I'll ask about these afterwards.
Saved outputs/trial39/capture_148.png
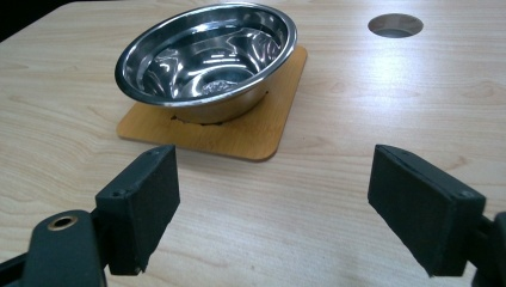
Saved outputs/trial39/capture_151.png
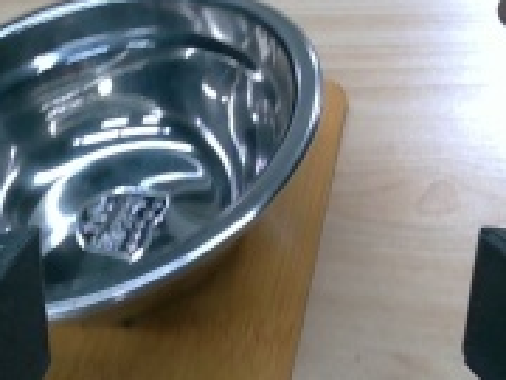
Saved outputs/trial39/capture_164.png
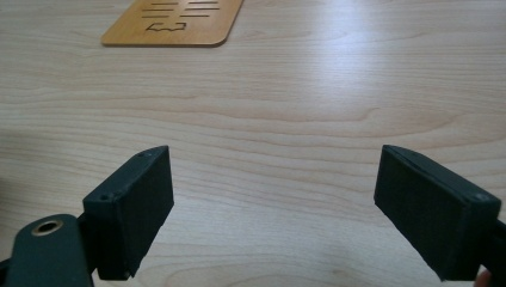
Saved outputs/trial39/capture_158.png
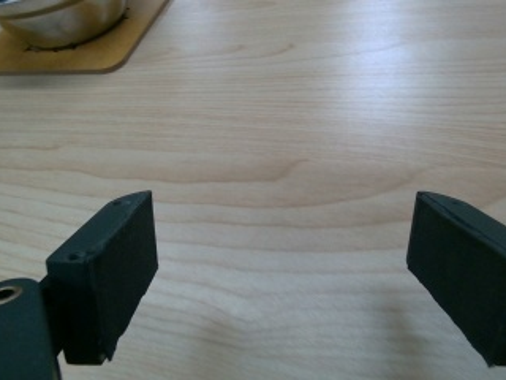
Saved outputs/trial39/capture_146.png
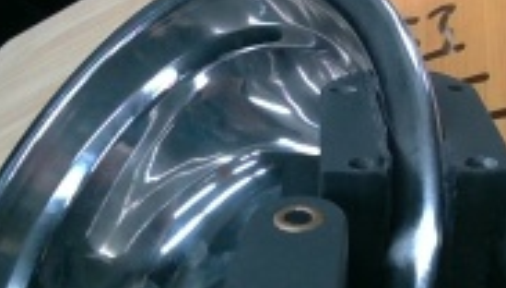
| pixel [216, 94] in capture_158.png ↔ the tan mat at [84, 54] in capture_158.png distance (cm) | 12 |
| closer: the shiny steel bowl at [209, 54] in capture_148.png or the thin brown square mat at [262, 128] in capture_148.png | thin brown square mat |
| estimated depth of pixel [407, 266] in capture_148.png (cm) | 12 |
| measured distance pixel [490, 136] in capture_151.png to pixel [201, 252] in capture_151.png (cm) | 12 |
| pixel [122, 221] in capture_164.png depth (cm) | 6 |
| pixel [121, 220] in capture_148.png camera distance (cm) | 6 |
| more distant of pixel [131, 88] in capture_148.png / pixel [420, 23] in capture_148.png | pixel [420, 23] in capture_148.png |
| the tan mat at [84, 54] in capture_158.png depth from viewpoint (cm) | 24 |
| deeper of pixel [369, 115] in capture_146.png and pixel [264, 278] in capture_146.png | pixel [369, 115] in capture_146.png |
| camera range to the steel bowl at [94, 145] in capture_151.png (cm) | 22 |
